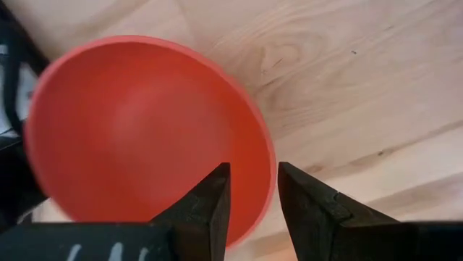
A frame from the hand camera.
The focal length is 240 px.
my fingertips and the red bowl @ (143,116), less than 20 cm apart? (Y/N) Y.
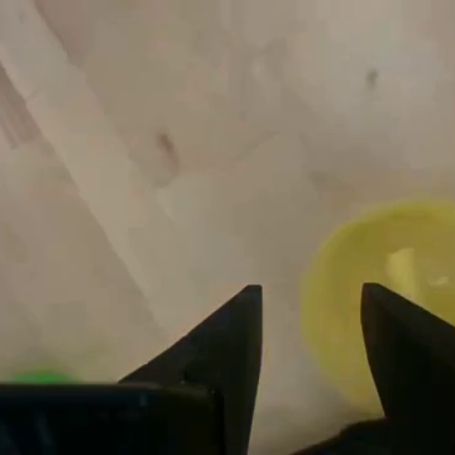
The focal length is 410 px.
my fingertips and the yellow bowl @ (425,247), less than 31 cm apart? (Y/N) Y.
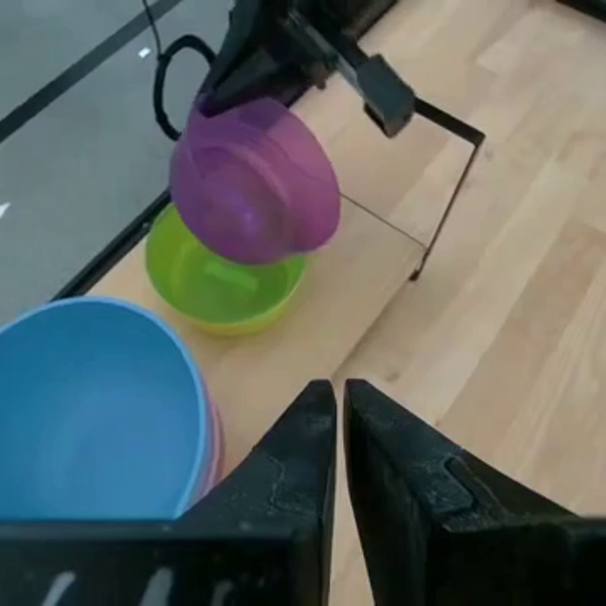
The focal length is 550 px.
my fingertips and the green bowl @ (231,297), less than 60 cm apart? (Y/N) Y.
